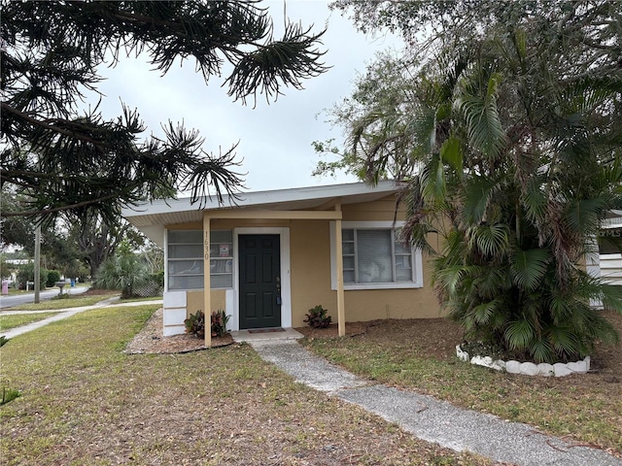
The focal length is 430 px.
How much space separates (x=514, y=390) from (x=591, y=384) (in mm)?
991

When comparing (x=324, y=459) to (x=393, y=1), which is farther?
(x=393, y=1)

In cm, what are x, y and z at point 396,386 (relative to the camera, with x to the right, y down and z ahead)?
(99, 180, 500)

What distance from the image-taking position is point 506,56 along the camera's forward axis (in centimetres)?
520

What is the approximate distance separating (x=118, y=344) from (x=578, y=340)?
7431 mm

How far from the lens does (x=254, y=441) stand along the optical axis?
345cm

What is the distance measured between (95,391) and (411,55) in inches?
269

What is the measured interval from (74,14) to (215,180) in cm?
126

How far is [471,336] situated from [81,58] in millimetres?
5577

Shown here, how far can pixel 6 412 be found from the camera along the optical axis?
4.21 metres

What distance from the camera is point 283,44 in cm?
279

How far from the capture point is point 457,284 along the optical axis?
5.69 m

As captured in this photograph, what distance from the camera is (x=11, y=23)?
267cm

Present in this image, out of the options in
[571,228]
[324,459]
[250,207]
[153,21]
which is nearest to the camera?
[153,21]

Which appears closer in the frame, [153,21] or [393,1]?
[153,21]

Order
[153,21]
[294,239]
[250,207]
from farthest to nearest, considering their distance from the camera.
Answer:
[294,239] → [250,207] → [153,21]

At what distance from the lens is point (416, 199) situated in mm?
6332

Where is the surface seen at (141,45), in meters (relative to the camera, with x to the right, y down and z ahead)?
(-1.14, -1.26, 2.88)

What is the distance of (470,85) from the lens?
17.7 ft

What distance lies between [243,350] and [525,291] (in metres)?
4.32

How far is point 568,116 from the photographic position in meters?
5.05

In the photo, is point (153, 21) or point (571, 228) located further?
point (571, 228)

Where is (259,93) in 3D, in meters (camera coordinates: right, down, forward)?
(-0.37, -1.00, 3.07)
